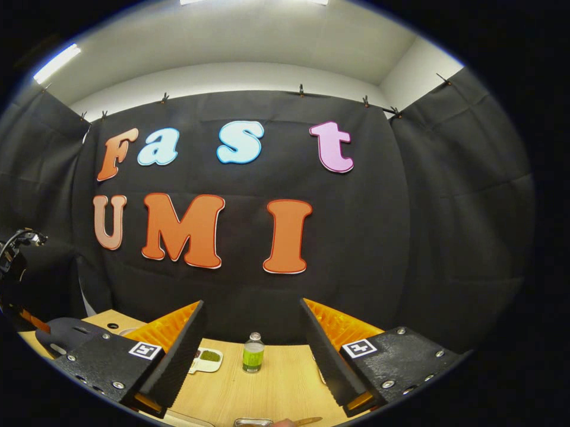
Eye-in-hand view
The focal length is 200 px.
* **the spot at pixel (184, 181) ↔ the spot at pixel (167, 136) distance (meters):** 0.276
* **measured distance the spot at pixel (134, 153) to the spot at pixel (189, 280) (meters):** 0.687
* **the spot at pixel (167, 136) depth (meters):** 0.645
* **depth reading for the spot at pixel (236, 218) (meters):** 0.643
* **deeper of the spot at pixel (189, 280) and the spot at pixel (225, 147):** spot at pixel (225, 147)
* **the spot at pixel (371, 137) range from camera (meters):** 0.797
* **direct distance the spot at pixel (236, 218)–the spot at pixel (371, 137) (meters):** 0.765
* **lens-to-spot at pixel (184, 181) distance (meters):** 0.640
